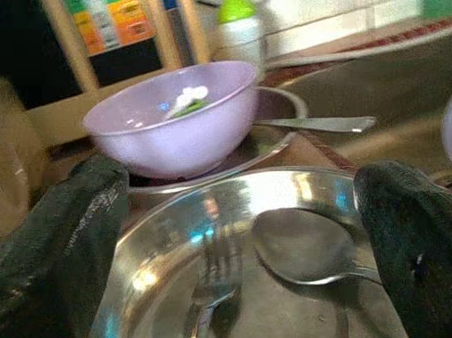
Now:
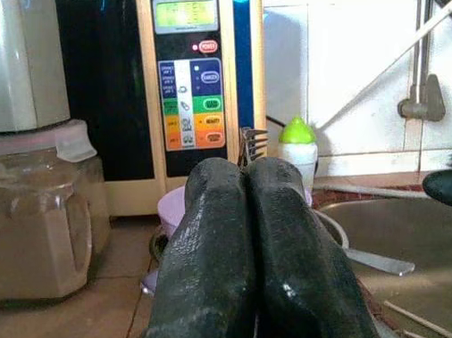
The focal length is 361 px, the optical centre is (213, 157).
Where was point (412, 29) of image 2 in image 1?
out of view
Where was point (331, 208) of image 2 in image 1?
[288, 84]
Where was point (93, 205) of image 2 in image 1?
[13, 132]
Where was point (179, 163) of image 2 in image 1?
[109, 68]
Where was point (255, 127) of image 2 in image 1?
[183, 6]
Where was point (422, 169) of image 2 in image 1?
[376, 25]
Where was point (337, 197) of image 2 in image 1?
[292, 73]
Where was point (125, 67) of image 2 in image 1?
out of view
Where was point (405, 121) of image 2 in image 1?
out of view
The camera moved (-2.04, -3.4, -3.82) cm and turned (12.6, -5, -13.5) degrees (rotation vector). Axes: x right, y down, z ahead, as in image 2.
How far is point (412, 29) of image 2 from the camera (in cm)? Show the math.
Same point in image 1: out of view, so can't triangulate
Estimated depth ≈ 55.5 cm
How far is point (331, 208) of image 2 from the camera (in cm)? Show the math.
Same point in image 1: (288, 84)
Lens distortion: small
Without the rotation = (288, 84) rotated by (-12.6, 5, 13.5) degrees = (326, 186)
Shift in y = 186 - 208 = -22 px
Pixels from centre = 186 - 157 = 29 px
Depth = (focal length × move down - pixels from centre × move ahead) / shift = (361 × (-3.4) - 29 × (-3.82)) / (-22) = (-1227.4 - (-110.78)) / (-22) = -1116.62 / (-22) = 50.8 cm
